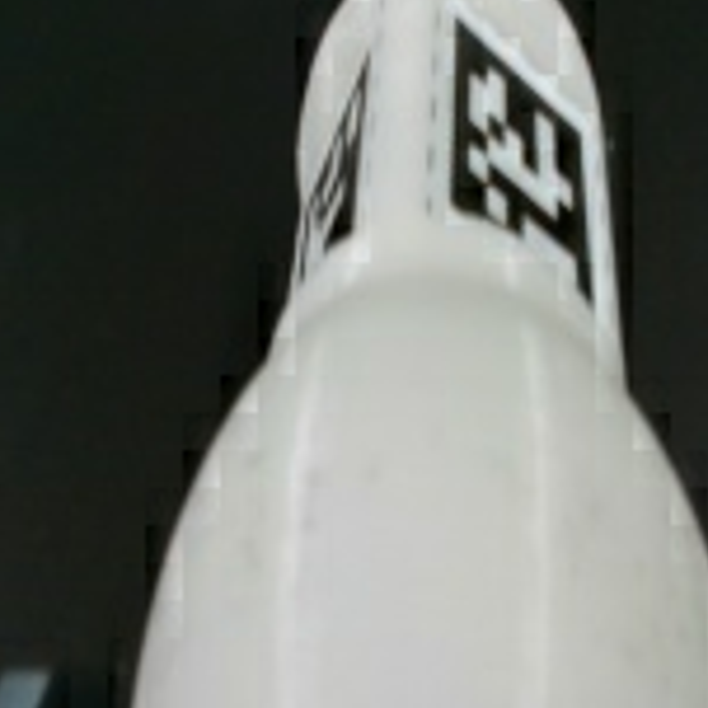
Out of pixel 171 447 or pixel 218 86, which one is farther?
pixel 218 86

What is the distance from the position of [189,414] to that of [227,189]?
0.093 feet

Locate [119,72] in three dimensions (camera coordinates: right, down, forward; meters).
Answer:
(-0.048, -0.033, 0.154)

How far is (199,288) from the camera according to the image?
0.137 meters

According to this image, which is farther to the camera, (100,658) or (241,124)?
(241,124)

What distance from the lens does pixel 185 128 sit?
0.149 meters

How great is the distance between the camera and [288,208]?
14.2cm

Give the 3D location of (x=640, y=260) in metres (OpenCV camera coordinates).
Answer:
(0.053, -0.010, 0.135)

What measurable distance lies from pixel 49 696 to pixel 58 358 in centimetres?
6.1

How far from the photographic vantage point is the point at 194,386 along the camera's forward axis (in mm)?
130

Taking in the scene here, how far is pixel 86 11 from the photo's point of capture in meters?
0.160

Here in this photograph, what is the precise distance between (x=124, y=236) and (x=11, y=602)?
4.2 centimetres

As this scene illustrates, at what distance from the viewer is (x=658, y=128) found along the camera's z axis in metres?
0.144

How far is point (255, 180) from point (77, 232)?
0.034 m

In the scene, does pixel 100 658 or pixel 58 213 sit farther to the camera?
pixel 58 213

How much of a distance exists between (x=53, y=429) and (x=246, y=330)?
34 millimetres

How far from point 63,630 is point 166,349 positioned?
3.1 centimetres

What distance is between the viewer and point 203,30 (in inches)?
6.18

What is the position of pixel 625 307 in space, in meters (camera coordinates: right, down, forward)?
(0.049, -0.005, 0.132)

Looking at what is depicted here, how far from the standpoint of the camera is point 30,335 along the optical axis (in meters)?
0.135

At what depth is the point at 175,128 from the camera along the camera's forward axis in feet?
0.489
